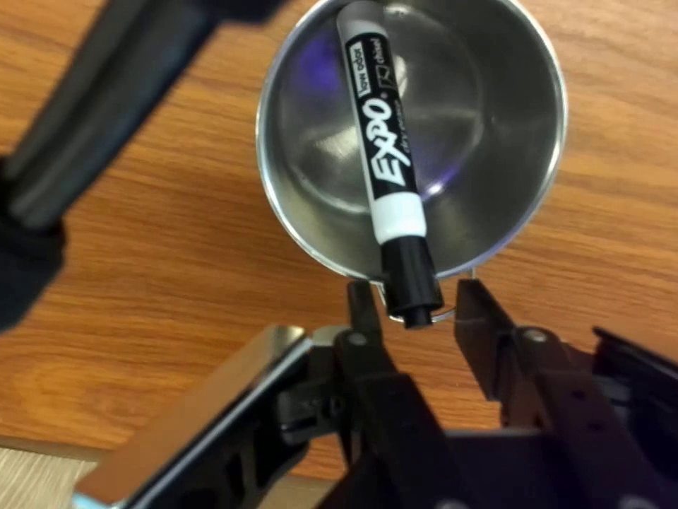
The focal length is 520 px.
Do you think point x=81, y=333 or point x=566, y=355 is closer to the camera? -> That would be point x=566, y=355.
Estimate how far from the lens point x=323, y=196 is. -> 8.9 inches.
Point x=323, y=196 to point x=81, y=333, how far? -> That's roughly 5.5 inches.
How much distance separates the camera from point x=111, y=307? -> About 9.9 inches from the camera.
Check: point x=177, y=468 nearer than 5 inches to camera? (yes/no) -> yes
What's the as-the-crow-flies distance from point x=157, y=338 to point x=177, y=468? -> I get 7.4 inches.
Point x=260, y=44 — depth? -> Its depth is about 8.3 inches.
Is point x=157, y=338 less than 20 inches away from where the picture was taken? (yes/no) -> yes
